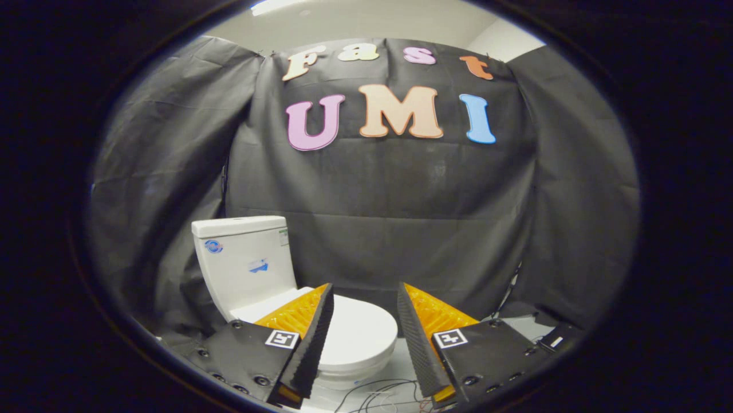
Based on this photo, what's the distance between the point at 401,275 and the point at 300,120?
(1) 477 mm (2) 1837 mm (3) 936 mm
3

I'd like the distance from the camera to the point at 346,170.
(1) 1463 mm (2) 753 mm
2

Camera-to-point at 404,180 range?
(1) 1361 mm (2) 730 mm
2

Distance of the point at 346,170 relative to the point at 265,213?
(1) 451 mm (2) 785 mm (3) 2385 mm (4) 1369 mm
1

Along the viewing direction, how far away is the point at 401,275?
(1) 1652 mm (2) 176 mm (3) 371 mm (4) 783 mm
4

